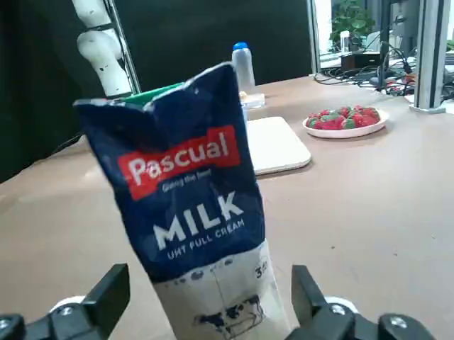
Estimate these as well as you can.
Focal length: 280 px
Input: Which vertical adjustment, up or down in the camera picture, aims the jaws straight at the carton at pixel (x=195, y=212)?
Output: up
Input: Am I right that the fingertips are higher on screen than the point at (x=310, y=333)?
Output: yes
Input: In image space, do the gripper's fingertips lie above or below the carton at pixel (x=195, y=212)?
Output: below
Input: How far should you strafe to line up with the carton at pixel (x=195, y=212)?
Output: left by 0.3 in
